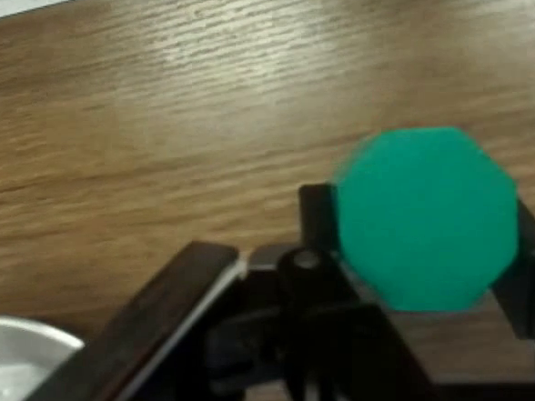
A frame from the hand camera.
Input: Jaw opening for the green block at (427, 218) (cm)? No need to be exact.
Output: Around 4 cm.
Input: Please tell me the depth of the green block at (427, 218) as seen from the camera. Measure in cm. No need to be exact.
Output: Around 14 cm.
